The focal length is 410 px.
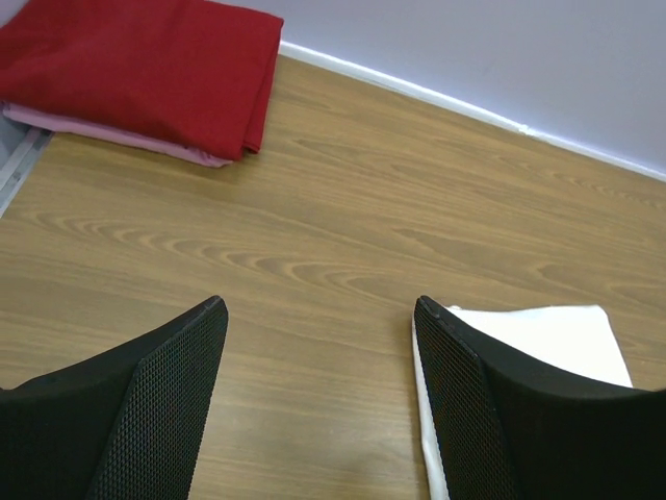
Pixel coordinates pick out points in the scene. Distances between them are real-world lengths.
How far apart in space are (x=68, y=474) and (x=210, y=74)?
0.429 meters

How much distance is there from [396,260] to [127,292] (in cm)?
26.2

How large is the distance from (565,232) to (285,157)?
377 mm

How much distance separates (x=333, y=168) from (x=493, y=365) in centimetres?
41.1

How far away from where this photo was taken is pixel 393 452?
346 millimetres

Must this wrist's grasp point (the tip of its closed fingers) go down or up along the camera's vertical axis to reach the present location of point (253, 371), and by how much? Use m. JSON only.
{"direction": "down", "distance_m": 0.080}

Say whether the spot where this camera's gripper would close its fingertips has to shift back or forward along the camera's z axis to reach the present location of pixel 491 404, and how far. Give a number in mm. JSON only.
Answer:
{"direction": "back", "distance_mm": 71}

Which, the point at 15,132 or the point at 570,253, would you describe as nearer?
the point at 15,132

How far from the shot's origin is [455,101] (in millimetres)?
605

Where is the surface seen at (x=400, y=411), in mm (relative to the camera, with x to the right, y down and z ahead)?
(58, 140, 364)

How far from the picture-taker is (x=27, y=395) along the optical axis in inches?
2.48

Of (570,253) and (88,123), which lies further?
(570,253)

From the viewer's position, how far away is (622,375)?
416 millimetres

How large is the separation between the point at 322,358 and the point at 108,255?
0.689 ft

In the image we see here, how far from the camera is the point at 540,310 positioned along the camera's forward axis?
1.463 ft

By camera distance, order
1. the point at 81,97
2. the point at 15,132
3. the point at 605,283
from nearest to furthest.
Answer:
the point at 81,97, the point at 15,132, the point at 605,283

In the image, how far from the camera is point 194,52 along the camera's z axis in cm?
42.8

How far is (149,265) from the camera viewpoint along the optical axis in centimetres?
36.3

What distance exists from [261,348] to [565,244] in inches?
16.19

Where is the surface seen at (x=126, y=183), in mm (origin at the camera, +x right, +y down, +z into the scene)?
(-204, -69, 394)

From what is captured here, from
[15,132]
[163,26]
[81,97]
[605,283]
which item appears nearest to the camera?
[81,97]

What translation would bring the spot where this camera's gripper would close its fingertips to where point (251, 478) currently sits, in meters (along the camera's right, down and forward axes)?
(-0.058, 0.152, 0.159)

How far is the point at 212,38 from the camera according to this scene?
0.446 m

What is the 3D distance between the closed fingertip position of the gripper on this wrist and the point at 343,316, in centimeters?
24.6

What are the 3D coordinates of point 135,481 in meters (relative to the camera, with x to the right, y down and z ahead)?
(-0.042, 0.048, 0.085)

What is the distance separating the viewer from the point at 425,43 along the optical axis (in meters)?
0.546

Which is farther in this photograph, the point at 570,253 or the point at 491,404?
the point at 570,253
